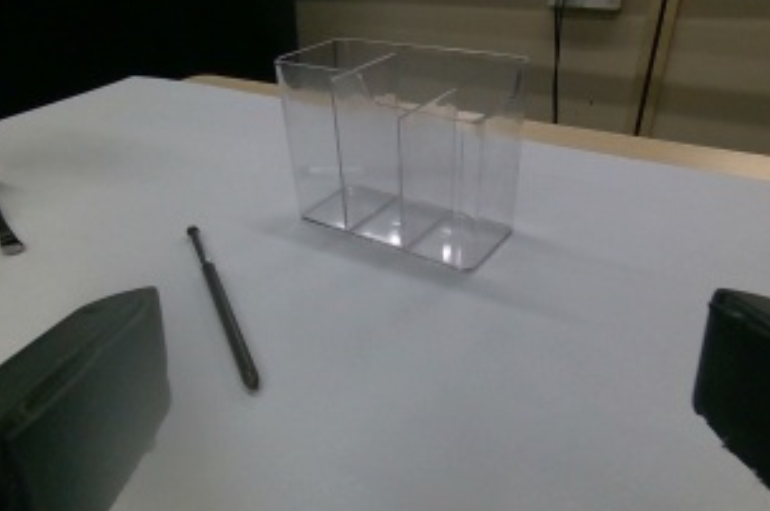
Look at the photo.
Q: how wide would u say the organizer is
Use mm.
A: 132 mm.
